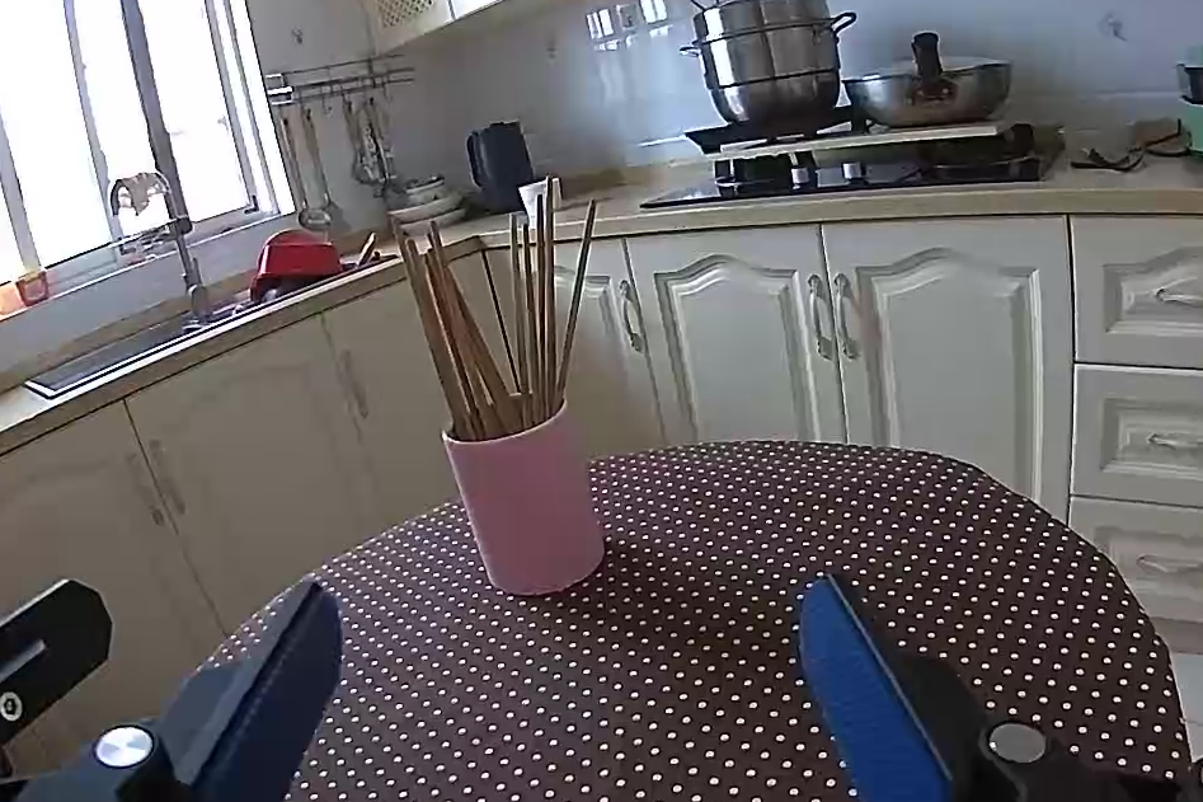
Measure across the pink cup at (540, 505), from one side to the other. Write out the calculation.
Physical size ~ 7.7 cm
Edges: (470, 522), (591, 493)
Size in the image = sqrt((591 - 470)**2 + (522 - 493)**2) = 124 px
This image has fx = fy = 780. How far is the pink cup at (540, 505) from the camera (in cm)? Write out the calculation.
Depth = focal length * physical size / size in the image = 780 * 7.7 / 124 = 48.4 cm
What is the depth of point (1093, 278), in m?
0.91
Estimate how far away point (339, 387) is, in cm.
147.2
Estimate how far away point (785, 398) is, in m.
1.35
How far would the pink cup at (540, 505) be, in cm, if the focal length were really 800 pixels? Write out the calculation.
Depth = focal length * physical size / size in the image = 800 * 7.7 / 124 = 49.7 cm
